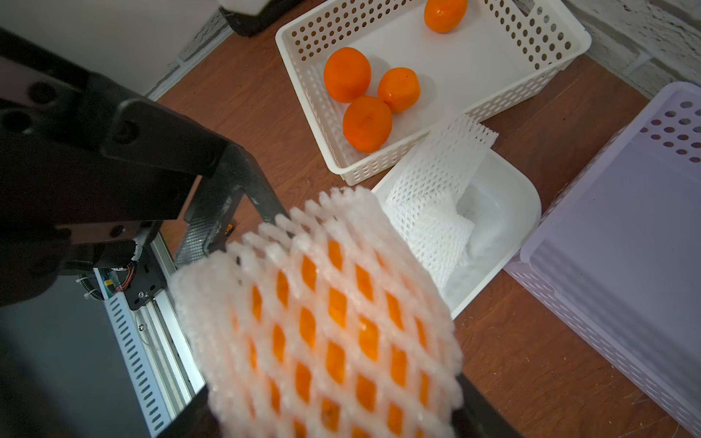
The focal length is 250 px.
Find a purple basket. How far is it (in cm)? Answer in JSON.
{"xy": [607, 262], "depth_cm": 30.4}
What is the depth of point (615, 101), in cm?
33.6
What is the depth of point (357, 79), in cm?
36.9
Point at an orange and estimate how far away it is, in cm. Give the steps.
Location: (347, 70)
Edge pixels: (326, 86), (368, 62)
Span in the image = √((368 − 326)² + (86 − 62)²) = 48 px
Real span ≈ 7.2 cm
Depth = focal length × real span ÷ span in the image = 250 × 7.2 ÷ 48 = 37.5 cm
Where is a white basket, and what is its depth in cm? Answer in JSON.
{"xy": [483, 66], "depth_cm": 37.6}
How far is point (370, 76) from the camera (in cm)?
37.9
